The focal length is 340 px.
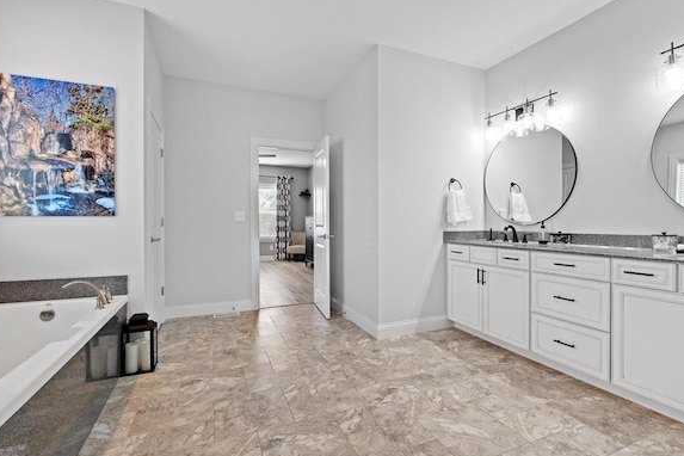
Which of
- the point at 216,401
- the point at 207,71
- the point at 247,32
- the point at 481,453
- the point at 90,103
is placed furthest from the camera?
the point at 207,71

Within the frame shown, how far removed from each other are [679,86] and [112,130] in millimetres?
3775

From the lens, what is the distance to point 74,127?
2.37 metres

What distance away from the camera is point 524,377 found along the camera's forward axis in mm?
2312

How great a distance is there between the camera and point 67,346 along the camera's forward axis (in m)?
1.45

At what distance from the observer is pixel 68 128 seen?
7.72 feet

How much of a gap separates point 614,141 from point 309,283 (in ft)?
14.6

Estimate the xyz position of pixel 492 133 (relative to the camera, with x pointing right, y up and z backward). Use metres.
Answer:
(1.54, 0.97, -3.50)

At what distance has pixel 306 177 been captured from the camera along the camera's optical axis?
9599 mm

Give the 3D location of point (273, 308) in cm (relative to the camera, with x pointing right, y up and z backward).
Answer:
(-83, -98, -414)

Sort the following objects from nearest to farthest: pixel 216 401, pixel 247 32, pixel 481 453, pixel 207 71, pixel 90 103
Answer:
pixel 481 453 < pixel 216 401 < pixel 90 103 < pixel 247 32 < pixel 207 71

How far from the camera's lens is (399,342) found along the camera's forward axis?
9.88 feet

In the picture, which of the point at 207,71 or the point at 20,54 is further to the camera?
the point at 207,71

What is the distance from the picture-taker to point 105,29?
8.15 ft

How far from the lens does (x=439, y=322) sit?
11.0 ft

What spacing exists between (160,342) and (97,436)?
4.56 ft

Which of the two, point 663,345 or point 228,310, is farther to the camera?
point 228,310

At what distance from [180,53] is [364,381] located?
3311mm

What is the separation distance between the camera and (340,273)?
4030mm

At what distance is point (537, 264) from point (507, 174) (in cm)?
116

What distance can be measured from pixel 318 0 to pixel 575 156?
2334 mm

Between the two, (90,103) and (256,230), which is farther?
(256,230)

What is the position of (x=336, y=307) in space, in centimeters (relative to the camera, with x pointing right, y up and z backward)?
(-7, -97, -414)
